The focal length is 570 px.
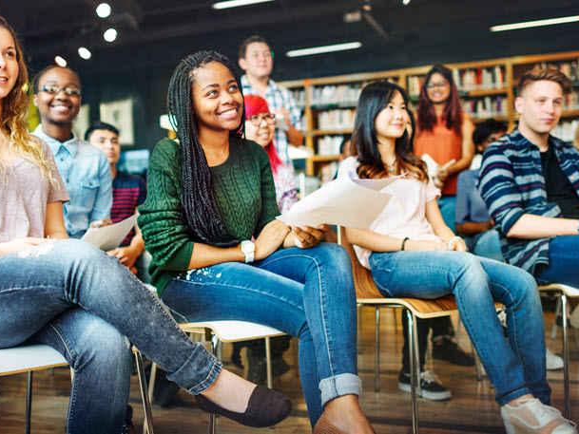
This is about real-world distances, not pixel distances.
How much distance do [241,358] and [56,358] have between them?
166 centimetres

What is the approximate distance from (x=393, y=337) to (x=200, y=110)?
219cm

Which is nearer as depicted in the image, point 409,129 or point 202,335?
point 202,335

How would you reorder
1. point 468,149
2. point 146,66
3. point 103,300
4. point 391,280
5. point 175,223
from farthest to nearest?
point 146,66 > point 468,149 > point 391,280 > point 175,223 > point 103,300

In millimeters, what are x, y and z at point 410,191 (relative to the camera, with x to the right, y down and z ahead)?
(443, -94, 2123)

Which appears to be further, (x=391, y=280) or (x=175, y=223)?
(x=391, y=280)

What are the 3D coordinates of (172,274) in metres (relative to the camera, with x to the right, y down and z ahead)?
(-0.32, 0.16, 1.56)

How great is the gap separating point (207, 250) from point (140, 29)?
23.1ft

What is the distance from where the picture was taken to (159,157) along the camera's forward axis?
5.24ft

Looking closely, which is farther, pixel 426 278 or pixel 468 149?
pixel 468 149

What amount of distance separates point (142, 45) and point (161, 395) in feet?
23.6

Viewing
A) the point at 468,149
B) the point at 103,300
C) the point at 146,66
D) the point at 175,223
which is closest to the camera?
the point at 103,300

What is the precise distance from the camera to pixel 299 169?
26.7ft

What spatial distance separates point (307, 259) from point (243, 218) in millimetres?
301

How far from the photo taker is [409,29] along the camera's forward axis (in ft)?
25.4

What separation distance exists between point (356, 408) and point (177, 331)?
43cm

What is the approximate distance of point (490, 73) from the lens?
21.9ft

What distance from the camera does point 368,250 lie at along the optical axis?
79.8 inches

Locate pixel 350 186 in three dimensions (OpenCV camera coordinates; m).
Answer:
(0.13, -0.07, 1.27)

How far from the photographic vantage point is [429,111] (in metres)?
3.67

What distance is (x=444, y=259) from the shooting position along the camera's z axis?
5.70 feet

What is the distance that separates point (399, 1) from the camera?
7044 millimetres

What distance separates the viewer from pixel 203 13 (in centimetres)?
762
